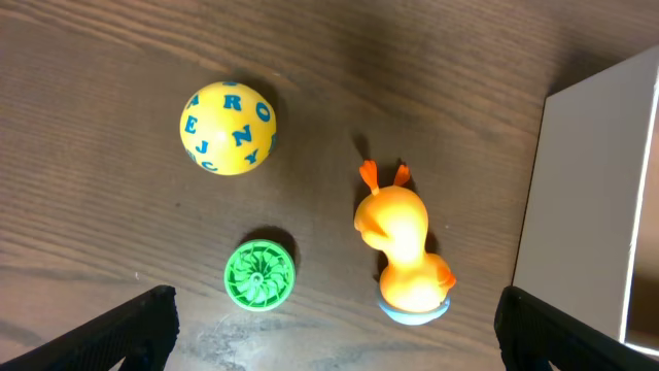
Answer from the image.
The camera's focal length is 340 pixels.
[request] Which is closer: the green disc toy, the yellow ball?
[reply] The yellow ball
[request] Judging by the image, how wide do you think the green disc toy is in centimetres?
[reply] Around 5.1 cm
[request] Ignore everything else; how wide is the yellow ball in centimetres?
[reply] Around 6.2 cm
